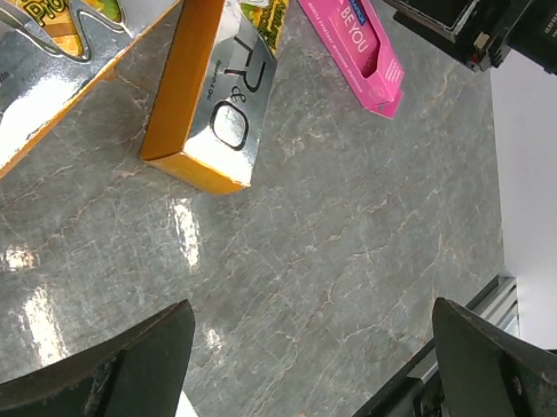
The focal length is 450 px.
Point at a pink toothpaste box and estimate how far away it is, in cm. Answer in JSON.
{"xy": [337, 7], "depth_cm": 34.0}
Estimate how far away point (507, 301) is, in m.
0.764
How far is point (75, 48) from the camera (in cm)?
18.3
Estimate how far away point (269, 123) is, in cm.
32.5
